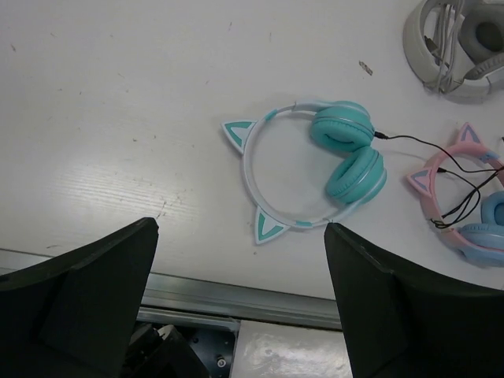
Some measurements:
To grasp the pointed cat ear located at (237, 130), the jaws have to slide left.
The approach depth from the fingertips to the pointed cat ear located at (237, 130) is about 252 millimetres.
